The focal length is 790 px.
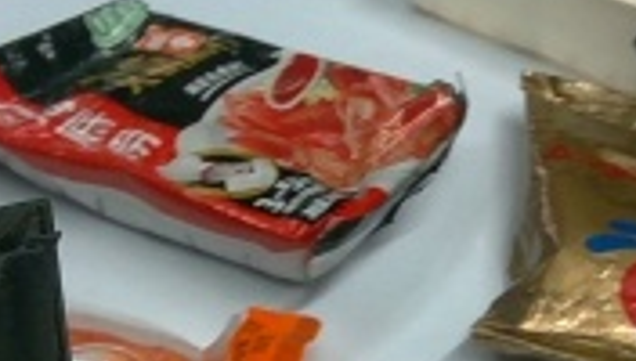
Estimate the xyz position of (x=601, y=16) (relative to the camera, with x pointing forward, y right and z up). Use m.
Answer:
(0.403, 0.149, 0.086)

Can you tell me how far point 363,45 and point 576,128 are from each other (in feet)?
0.53

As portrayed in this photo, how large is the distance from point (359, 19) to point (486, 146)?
16.0cm

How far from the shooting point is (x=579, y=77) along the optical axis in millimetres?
432

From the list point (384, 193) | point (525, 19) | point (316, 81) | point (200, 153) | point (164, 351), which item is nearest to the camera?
point (164, 351)

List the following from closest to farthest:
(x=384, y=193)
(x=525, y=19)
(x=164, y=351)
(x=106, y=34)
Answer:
(x=164, y=351) → (x=384, y=193) → (x=106, y=34) → (x=525, y=19)

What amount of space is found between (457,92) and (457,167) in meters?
0.04

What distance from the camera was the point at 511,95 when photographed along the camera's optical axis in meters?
0.41

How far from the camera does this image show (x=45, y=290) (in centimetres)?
8.3

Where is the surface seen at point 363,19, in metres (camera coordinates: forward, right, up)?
(0.491, 0.029, 0.099)

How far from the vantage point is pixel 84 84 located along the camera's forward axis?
1.128 feet

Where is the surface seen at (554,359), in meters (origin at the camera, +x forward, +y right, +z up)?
(0.230, 0.071, -0.054)

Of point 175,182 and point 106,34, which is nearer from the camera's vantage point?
point 175,182

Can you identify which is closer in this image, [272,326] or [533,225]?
[272,326]

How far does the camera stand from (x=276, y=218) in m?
0.25

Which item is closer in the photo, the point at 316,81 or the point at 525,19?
the point at 316,81

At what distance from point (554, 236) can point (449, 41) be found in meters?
0.23

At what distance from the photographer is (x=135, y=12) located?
40.4 cm

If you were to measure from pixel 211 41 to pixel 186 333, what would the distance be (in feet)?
0.59

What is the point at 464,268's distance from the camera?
0.28m

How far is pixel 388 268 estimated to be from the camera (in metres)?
0.28

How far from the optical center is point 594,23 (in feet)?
1.34

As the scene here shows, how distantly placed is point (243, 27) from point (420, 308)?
0.25 metres
